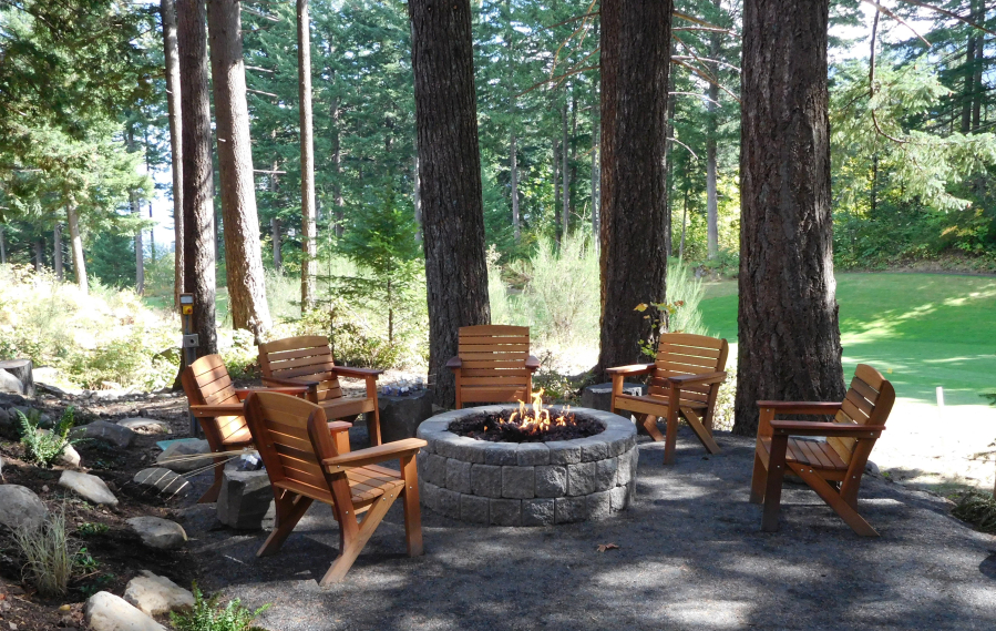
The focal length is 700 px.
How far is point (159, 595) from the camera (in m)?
3.059
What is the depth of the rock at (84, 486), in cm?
421.5
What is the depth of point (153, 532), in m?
3.844
